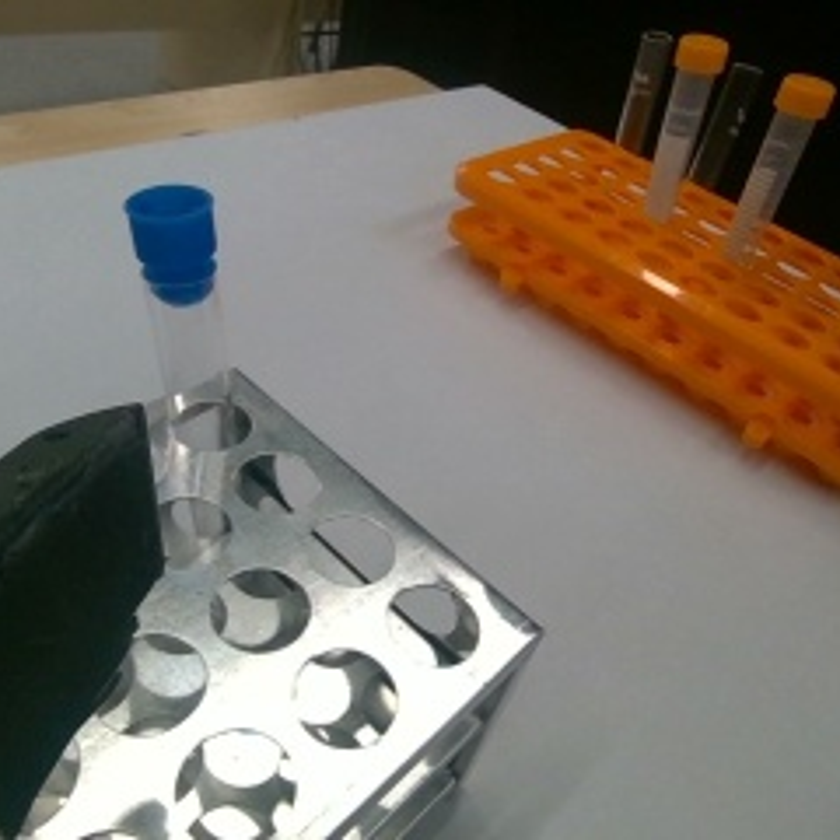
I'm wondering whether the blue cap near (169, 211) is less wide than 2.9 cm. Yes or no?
Yes
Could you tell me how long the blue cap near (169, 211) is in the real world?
2.2 cm
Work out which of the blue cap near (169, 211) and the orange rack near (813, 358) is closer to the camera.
The blue cap
